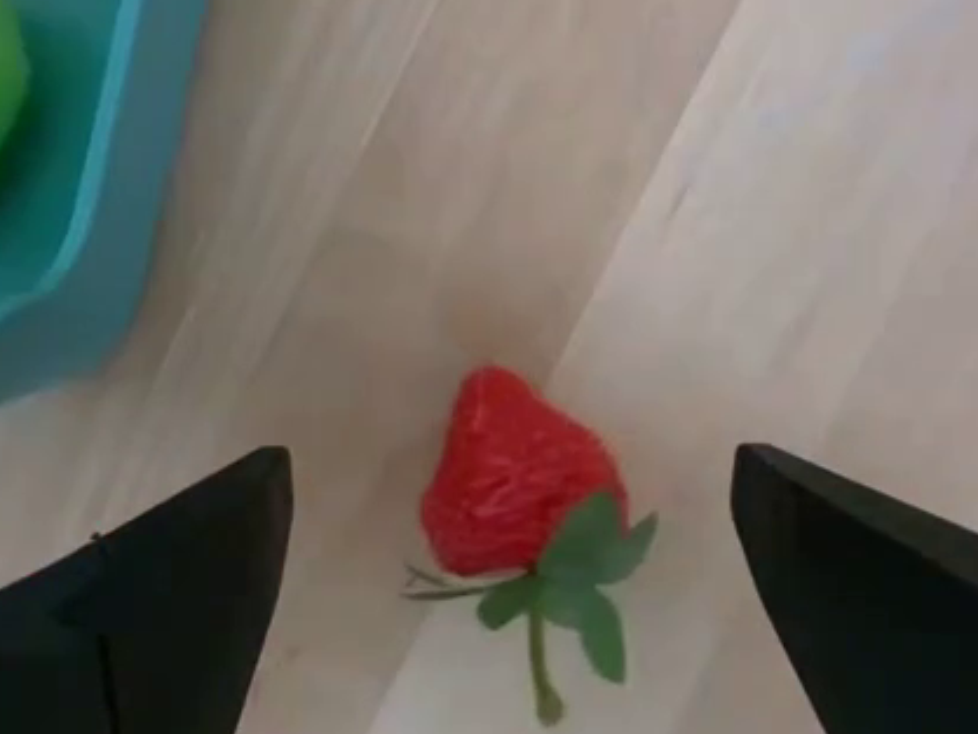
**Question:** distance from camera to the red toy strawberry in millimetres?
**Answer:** 107

